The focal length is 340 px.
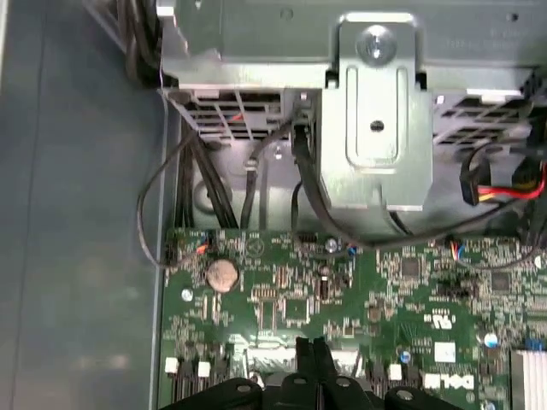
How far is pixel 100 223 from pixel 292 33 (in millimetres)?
119

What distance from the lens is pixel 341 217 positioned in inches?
9.33

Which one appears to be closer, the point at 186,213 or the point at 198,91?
the point at 198,91

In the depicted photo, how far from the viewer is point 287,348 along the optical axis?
22.3cm

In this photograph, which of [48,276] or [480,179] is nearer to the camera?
[48,276]

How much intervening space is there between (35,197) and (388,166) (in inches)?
5.26

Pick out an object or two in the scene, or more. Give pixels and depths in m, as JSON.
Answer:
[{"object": "coin cell battery", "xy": [223, 273], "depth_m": 0.220}, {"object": "sheet-metal drive cage", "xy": [376, 111], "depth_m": 0.143}, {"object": "green motherboard", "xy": [342, 282], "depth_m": 0.223}]

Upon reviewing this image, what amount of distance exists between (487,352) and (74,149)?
263 millimetres

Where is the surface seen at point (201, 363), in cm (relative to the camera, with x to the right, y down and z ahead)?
(-4.3, 9.3, 20.6)

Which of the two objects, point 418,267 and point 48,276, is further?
point 418,267

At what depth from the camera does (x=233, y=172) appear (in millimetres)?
246

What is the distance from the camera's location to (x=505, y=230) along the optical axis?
233 mm

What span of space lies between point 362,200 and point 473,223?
0.111 meters

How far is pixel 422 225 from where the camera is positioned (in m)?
0.237

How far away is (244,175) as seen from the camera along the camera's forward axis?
0.807 ft

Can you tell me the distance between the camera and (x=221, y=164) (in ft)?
0.809

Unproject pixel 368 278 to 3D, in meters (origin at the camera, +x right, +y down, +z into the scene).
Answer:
(0.064, 0.045, 0.224)

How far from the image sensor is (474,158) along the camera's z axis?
0.211 meters
